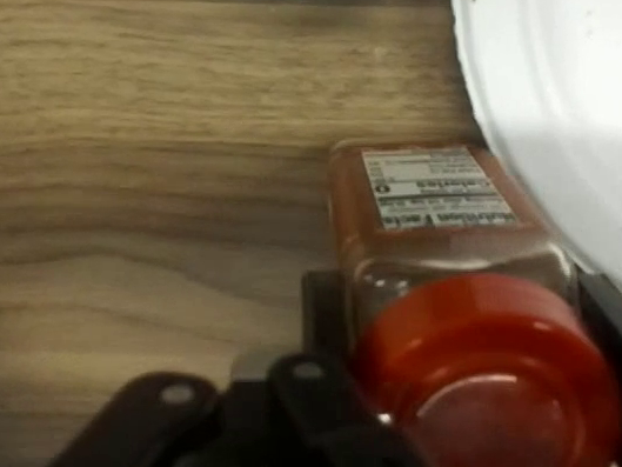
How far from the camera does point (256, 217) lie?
0.803 feet

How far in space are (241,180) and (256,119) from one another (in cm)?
1.8

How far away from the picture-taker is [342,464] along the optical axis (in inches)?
3.82

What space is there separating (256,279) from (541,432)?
131 millimetres

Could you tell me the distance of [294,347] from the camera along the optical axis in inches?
10.27

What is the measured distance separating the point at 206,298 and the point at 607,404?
0.471 ft

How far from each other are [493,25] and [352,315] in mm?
96

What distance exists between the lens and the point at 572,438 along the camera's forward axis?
13.3cm

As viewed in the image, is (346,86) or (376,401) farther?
(346,86)

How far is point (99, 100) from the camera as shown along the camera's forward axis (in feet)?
0.760

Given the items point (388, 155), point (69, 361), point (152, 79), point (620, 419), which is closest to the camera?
point (620, 419)

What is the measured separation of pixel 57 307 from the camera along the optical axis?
25.6cm

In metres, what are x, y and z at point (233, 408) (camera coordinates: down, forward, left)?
(0.025, 0.125, 0.011)

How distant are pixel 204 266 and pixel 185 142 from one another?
0.038 metres

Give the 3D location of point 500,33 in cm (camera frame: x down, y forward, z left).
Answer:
(-4.9, 20.9, -4.6)

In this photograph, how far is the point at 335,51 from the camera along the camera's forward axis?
0.227 meters

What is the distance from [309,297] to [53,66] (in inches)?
4.56

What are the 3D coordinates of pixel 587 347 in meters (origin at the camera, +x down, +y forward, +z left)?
(0.017, 0.132, -0.042)

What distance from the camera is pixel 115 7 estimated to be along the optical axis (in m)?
0.222

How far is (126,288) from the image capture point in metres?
0.253

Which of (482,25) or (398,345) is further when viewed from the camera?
(482,25)

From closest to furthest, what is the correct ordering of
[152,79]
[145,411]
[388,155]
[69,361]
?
1. [145,411]
2. [388,155]
3. [152,79]
4. [69,361]

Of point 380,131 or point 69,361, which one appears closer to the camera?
point 380,131
